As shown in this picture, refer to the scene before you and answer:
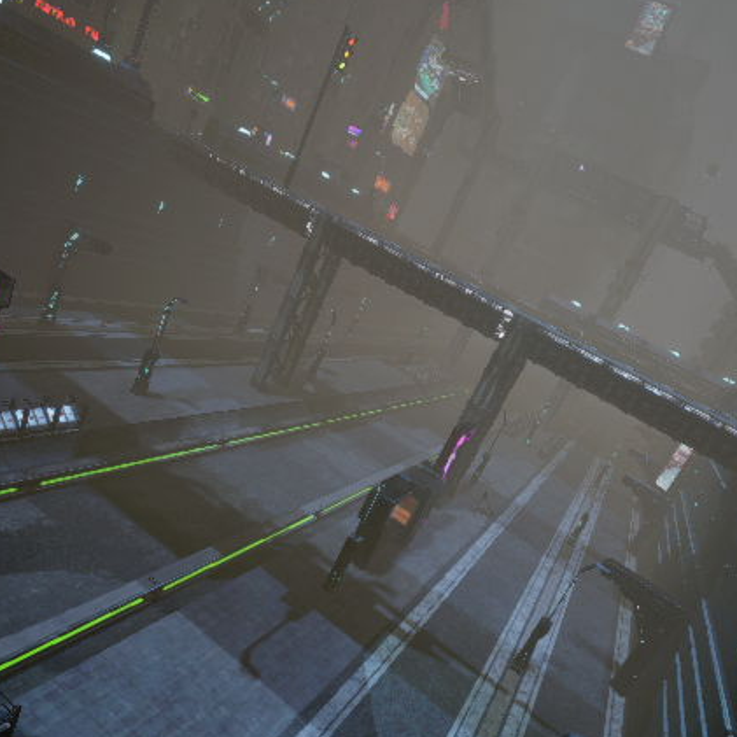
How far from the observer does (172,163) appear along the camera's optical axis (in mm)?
40480

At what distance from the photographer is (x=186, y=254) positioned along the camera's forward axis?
148ft

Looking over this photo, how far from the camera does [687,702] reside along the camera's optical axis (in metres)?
15.9

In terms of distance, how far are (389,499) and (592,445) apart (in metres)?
52.8

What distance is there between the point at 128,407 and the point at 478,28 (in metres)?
54.4

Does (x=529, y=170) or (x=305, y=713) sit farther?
(x=529, y=170)

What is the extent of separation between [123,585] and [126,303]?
28243 millimetres

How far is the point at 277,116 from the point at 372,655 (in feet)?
185

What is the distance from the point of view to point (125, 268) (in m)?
41.4

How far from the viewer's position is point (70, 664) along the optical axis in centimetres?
1560

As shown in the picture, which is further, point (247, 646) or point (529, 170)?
point (529, 170)

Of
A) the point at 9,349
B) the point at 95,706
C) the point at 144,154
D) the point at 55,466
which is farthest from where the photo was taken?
the point at 144,154

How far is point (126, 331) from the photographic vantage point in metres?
37.6

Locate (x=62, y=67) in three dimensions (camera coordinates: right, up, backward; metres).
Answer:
(-15.88, 15.69, -32.94)

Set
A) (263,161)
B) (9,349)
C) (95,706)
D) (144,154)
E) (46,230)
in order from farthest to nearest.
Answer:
(263,161) > (144,154) > (46,230) > (9,349) > (95,706)

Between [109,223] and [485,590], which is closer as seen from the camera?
[485,590]

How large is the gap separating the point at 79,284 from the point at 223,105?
18374 mm

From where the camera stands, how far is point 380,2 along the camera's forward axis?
2576 inches

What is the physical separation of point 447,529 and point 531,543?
653 cm

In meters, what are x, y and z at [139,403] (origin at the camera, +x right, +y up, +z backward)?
(-11.23, -1.91, -29.36)

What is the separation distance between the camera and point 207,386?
34849mm

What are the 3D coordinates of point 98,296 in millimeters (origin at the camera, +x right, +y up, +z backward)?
(-18089, 4653, -41085)

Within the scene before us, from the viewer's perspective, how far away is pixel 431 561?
26.4 metres
